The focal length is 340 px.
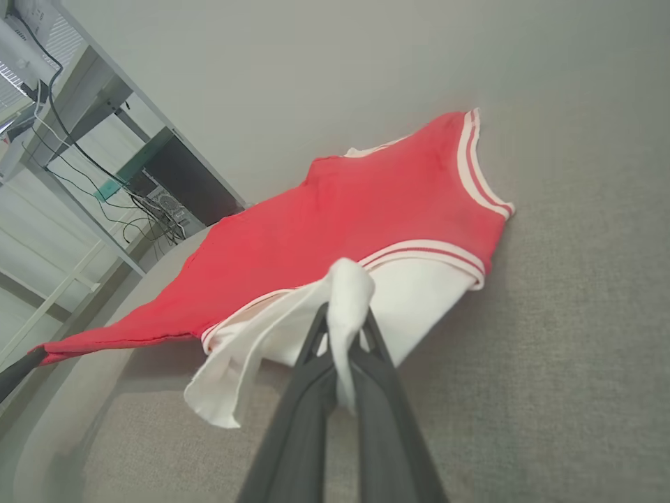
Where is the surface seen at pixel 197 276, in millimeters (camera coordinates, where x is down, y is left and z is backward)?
(34, 180, -453)

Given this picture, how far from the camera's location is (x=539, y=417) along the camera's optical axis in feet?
0.437

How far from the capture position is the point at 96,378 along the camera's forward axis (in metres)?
0.429

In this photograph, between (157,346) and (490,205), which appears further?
(157,346)

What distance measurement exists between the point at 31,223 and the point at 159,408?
102.13 inches

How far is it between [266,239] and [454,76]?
45.1 cm

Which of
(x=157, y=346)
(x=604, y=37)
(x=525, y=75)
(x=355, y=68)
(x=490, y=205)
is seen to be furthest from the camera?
(x=355, y=68)

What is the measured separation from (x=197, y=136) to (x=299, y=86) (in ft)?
1.109

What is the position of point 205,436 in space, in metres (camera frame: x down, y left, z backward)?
(0.133, 0.093, -0.237)

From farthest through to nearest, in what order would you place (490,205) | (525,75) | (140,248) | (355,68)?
(140,248) > (355,68) > (525,75) > (490,205)

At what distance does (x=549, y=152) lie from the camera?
246 millimetres

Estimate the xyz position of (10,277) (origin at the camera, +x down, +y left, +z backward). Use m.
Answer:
(0.155, 1.948, -2.030)

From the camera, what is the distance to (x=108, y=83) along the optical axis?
981 mm

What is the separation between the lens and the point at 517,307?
171mm

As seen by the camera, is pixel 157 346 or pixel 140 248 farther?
pixel 140 248

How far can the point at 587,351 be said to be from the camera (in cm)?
14.0

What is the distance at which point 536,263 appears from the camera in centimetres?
18.3

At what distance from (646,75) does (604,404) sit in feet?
0.868

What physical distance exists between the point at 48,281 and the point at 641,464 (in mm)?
2854

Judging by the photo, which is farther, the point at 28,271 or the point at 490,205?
the point at 28,271

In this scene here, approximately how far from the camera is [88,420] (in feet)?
1.203

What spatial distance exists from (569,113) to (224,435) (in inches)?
13.75

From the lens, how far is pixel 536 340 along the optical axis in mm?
155
